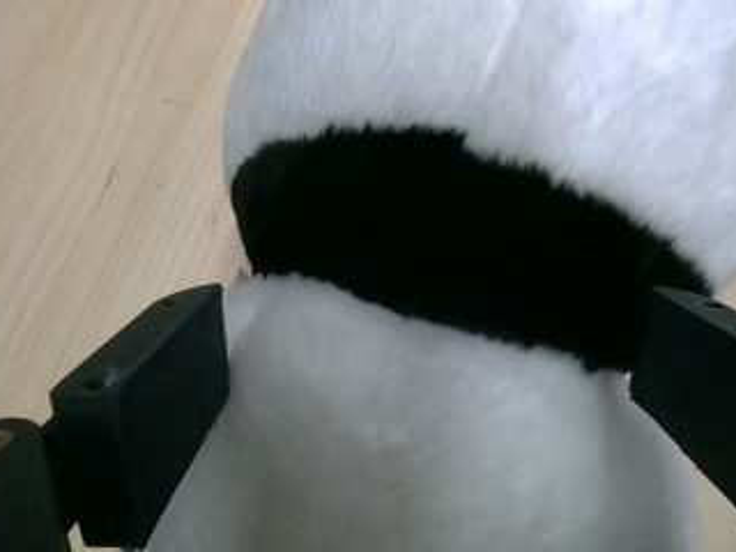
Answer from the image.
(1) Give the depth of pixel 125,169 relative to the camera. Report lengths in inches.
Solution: 9.4 in
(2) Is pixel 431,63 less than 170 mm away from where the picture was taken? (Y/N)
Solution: Y
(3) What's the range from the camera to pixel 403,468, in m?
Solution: 0.102 m
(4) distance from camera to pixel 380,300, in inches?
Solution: 4.5 in
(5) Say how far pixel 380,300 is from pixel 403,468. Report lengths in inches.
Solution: 1.4 in
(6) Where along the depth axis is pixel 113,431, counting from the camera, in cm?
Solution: 6.3 cm
